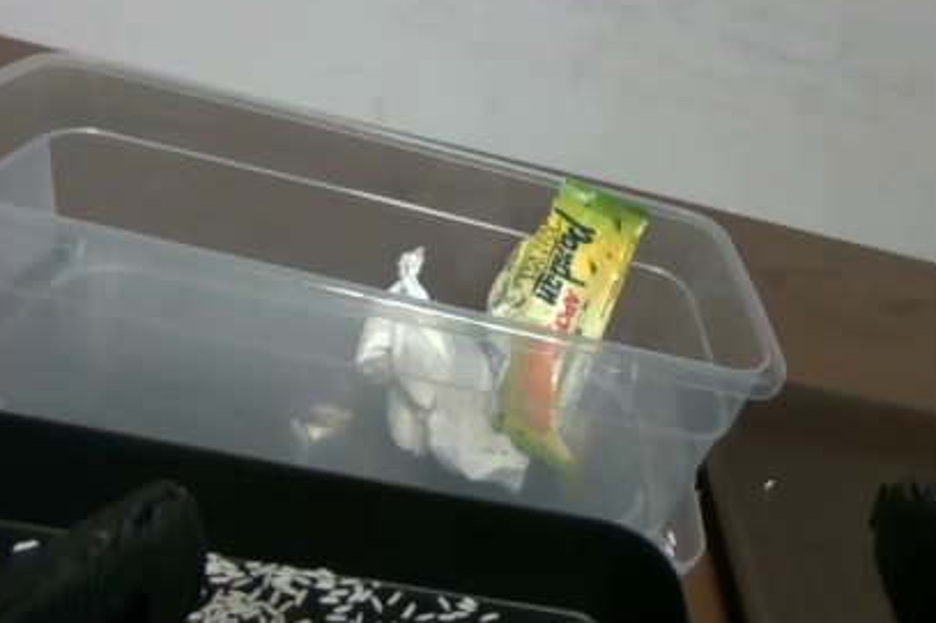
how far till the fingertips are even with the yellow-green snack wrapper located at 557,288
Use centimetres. 23.1 cm
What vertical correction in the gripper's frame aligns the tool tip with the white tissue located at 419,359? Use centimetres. down by 6.8 cm
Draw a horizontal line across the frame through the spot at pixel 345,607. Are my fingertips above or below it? above
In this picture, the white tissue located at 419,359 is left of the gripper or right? left
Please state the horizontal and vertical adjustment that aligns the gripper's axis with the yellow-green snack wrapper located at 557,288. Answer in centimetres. right by 1.1 cm, down by 9.4 cm
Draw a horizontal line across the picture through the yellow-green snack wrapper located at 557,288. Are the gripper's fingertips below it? yes
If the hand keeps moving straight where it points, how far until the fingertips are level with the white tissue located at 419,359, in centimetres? 13.6 cm
